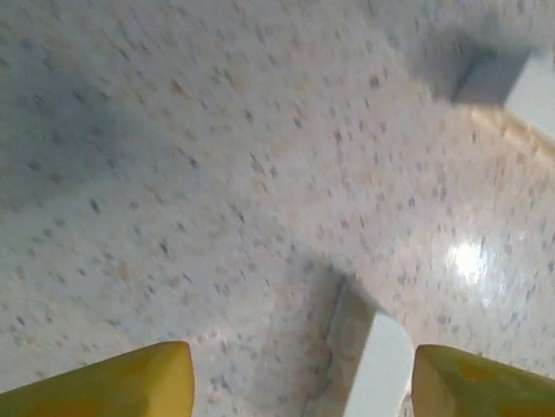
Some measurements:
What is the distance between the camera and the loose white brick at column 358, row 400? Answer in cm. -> Around 16.5 cm
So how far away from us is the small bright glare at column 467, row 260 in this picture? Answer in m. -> Around 0.198 m
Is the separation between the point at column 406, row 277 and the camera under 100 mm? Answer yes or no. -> No
